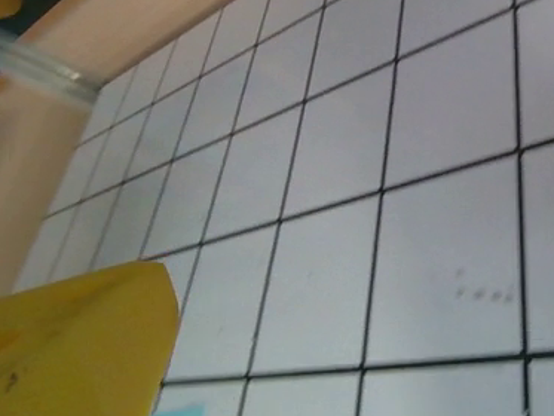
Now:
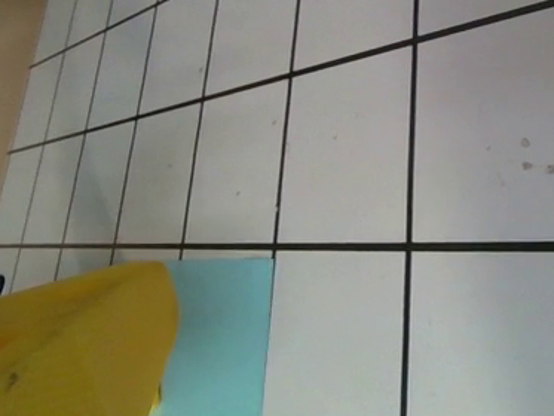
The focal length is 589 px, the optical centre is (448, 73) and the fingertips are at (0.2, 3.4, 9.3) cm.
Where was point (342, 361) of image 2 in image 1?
out of view
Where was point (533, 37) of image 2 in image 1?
[471, 187]
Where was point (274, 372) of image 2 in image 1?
out of view
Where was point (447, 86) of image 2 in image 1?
[405, 228]
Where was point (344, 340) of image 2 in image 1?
out of view
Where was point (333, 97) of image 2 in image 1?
[312, 239]
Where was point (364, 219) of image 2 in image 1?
[328, 345]
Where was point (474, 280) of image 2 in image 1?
[413, 396]
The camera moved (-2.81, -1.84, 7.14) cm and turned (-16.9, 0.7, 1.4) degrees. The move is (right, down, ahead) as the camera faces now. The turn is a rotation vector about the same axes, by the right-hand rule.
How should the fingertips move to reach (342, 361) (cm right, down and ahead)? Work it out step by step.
Match in image 1: out of view, so can't triangulate
Depth ~ 27.4 cm
Right of the camera ~ -5.0 cm
Down from the camera ~ 13.6 cm
Offset = (right, down, depth) - fingertips = (-5.0, 13.6, 27.4) - (0.2, 3.4, 9.3) = (-5.2, 10.2, 18.1) cm
Between the fingers? no
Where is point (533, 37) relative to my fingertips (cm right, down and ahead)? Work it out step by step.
Match in image 1: (471, 187)
Lens distortion: small
Corrected for the turn = (471, 187) rotated by (16.9, -0.7, -1.4) degrees = (464, 11)
Shift in x = 464 - 533 = -69 px
Pixels from centre = 464 - 448 = 16 px
Depth = (focal length * move right - pixels from centre * move ahead) / shift = (589 * (-2.81) - 16 * 7.14) / (-69) = (-1655.09 - 114.24) / (-69) = -1769.33 / (-69) = 25.6 cm
Right of the camera = (x - centre x) * depth / focal length = (533 - 448) * 25.6 / 589 = 3.7 cm
Down from the camera = (y - centre y) * depth / focal length = (37 - 73) * 25.6 / 589 = -1.6 cm
Offset = (right, down, depth) - fingertips = (3.7, -1.6, 25.6) - (0.2, 3.4, 9.3) = (3.5, -5.0, 16.3) cm
Between the fingers? no
